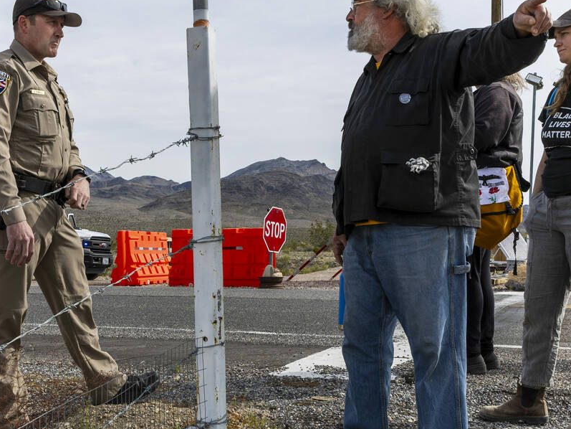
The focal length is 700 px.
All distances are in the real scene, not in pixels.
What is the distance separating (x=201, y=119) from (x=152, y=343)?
15.5 ft

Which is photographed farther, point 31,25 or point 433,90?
point 31,25

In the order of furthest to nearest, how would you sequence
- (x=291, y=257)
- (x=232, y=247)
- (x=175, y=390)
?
(x=291, y=257) → (x=232, y=247) → (x=175, y=390)

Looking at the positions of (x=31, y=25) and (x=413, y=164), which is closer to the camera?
(x=413, y=164)

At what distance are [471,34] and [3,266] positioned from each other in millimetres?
2343

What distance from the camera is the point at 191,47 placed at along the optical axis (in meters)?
2.66

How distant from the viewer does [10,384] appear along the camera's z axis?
3.29 m

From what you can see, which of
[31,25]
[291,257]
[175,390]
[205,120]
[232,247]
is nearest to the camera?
[205,120]

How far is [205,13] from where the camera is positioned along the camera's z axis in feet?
8.71

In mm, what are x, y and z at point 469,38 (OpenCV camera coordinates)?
(710, -680, 2748)

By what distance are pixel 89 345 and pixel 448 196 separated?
2.05m

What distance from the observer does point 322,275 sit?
1605cm

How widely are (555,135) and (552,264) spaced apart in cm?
67

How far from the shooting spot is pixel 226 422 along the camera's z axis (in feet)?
9.05

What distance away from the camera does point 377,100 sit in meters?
2.95

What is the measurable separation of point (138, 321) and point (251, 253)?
5486mm

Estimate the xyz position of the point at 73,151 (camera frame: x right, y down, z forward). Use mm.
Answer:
(-1185, -354, 3860)

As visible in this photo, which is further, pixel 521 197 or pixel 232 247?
pixel 232 247

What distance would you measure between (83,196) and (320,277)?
39.5 feet

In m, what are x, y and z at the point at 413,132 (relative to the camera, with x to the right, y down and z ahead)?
(0.50, -0.32, 2.81)

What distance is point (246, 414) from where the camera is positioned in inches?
145

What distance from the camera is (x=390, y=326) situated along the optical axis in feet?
10.3

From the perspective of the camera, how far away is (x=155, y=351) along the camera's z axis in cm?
651
